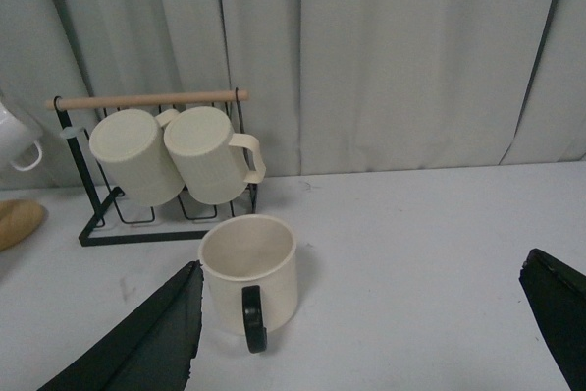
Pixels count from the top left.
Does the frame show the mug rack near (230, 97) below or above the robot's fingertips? The mug rack near (230, 97) appears above the robot's fingertips in the frame.
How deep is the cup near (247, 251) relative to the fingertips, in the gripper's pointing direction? The remaining forward travel before the fingers are even with the cup near (247, 251) is 26.2 cm.
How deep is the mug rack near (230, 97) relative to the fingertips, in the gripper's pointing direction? The remaining forward travel before the fingers are even with the mug rack near (230, 97) is 39.3 cm.
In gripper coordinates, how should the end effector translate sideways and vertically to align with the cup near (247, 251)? In the gripper frame, pointing the fingers straight at the cup near (247, 251) calls for a shift of 8.4 cm left and 22.5 cm down.
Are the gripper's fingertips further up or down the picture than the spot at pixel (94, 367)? The gripper's fingertips are further up in the picture.
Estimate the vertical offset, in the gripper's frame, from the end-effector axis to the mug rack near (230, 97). For the arm to point straight at the mug rack near (230, 97), its up/down shift in the gripper frame is 9.0 cm down.
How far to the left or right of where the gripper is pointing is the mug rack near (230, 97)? Laterally, the mug rack near (230, 97) lies away from the gripper tips by 11.5 cm left.
